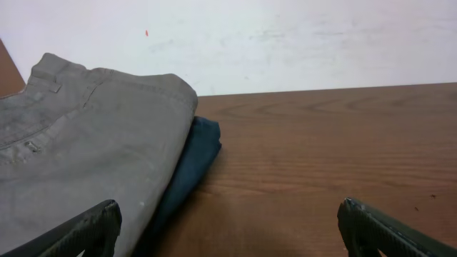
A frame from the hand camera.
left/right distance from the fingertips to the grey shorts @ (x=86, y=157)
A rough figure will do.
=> 13cm left
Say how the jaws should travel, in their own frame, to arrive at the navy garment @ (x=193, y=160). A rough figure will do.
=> 4cm left, 8cm down and 16cm forward
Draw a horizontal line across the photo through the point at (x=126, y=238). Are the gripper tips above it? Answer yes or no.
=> Yes
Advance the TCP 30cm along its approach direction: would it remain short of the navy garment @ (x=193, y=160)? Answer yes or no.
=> No
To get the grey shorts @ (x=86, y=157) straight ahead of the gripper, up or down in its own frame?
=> Down
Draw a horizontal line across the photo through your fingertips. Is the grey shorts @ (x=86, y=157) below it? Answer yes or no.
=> No
